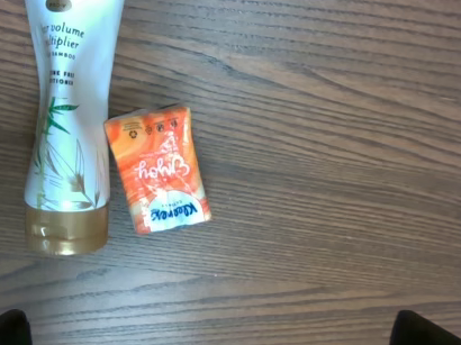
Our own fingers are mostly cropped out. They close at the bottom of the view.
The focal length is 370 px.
the small orange packet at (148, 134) depth along approach from the gripper tips: 140mm
the white Pantene tube distance (gripper tips): 154mm
the small orange packet lateral side relative to the gripper: left
the gold cap left or right of hand: left
Vertical TCP aim correction toward the small orange packet (wrist cam): up
the gold cap distance along gripper axis: 103mm
